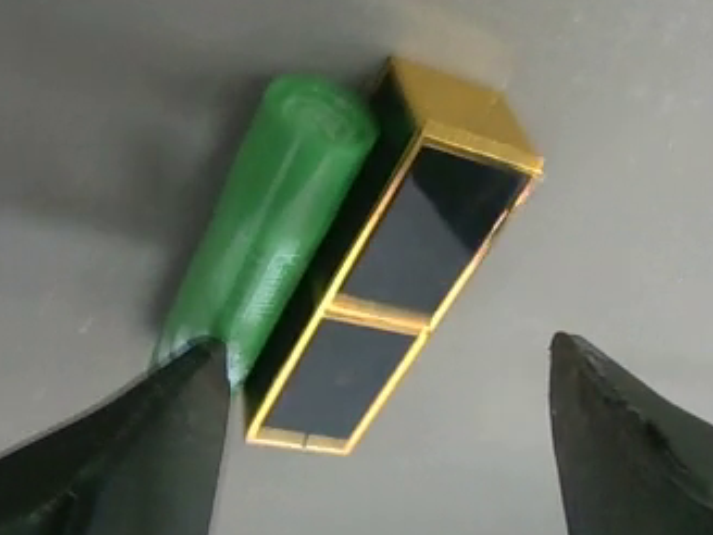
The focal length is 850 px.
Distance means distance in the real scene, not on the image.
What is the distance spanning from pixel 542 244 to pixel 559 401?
0.04 meters

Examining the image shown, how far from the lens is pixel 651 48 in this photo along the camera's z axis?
5.72 inches

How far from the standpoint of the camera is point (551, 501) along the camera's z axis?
24.1 centimetres

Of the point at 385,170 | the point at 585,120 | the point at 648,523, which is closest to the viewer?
the point at 648,523

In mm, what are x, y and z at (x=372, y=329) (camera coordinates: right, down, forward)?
(3, 11, 148)

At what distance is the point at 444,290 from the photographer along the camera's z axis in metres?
0.14

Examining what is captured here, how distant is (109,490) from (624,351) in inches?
5.57

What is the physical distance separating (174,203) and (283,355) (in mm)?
33

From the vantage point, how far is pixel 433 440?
21.2 centimetres

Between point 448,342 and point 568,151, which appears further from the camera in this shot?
point 448,342

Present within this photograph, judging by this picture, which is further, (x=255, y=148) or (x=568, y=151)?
(x=568, y=151)

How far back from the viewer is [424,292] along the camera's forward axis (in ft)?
0.47

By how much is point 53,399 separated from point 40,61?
0.258ft

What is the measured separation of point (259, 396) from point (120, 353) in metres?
0.04

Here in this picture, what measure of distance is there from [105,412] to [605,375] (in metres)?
0.07

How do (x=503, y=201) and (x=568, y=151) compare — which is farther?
(x=568, y=151)

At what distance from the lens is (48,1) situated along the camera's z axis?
0.405 feet

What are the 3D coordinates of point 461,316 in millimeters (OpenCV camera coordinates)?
(23, 10, 183)

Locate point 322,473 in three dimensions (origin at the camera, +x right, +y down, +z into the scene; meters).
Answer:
(-0.008, 0.051, 0.213)

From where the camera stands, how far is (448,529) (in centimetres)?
24.2

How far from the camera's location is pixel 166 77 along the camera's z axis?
0.441 feet

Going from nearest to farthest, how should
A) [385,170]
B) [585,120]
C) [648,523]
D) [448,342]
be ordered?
[648,523]
[385,170]
[585,120]
[448,342]

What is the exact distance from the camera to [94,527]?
0.288 ft
